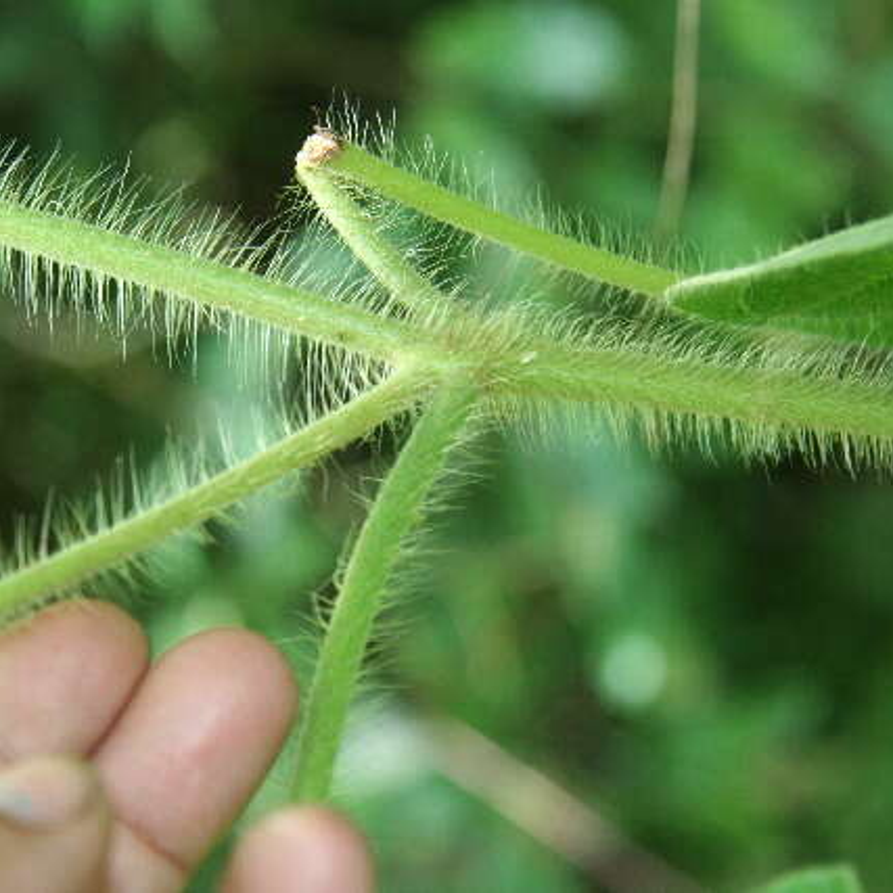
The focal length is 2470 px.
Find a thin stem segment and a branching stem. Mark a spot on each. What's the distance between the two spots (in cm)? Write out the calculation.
Thin stem segment: at (373, 586), depth ~ 27.2 cm
Branching stem: at (494, 224), depth ~ 26.6 cm
Difference in the image plane ~ 4.1 cm
Depth difference = 27.2 - 26.6 = 0.6 cm
Straight-line distance = sqrt(difference in the image plane**2 + depth difference**2) = sqrt(4.1**2 + 0.6**2) = 4.1 cm
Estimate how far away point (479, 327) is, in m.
0.271
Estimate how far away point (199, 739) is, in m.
0.309
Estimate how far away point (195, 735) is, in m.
0.309
